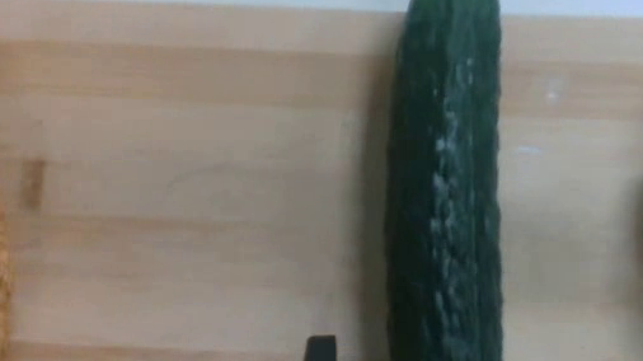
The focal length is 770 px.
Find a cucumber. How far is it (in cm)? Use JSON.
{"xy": [442, 214], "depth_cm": 23.5}
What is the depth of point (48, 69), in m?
0.298
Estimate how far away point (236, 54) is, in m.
0.298
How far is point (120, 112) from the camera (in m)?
0.293
